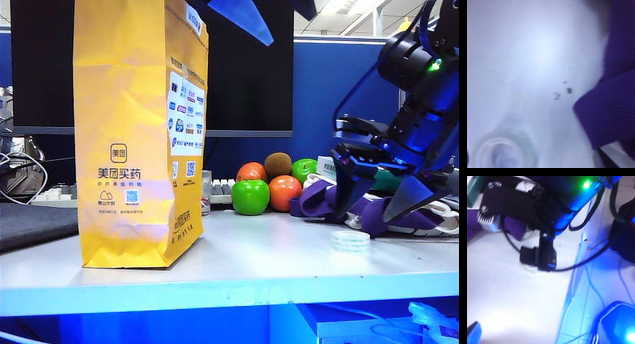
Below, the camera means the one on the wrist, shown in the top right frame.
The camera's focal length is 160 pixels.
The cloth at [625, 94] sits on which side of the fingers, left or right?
right
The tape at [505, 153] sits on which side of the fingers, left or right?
left
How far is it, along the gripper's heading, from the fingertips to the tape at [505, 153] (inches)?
approx. 1.0 in
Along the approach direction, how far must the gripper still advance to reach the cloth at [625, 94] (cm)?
approx. 0.9 cm
